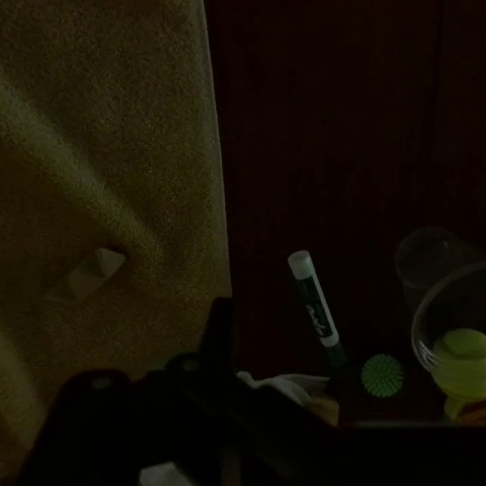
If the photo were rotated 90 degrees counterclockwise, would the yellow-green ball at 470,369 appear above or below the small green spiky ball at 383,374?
Above.
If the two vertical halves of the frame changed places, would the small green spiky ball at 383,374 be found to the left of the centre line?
Yes.
